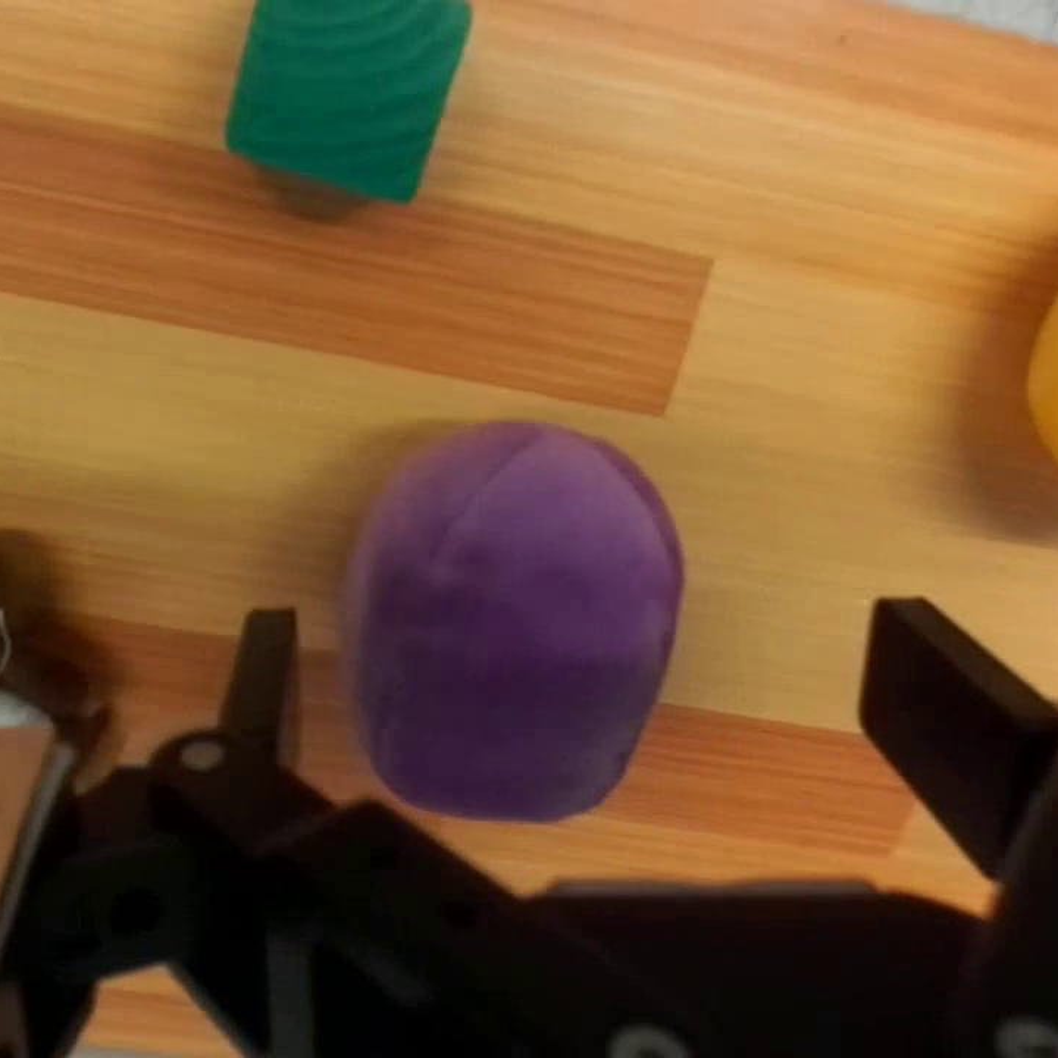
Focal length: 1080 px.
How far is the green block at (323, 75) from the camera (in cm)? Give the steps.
True size ≈ 3.0 cm
Endpoints: (241, 53), (444, 108)
Apparent size = √((444 - 241)² + (108 - 53)²) = 210 px
Depth = focal length · true size / apparent size = 1080 · 3.0 / 210 = 15.4 cm
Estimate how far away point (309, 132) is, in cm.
15.8
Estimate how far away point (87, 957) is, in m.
0.11
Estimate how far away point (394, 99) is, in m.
0.16
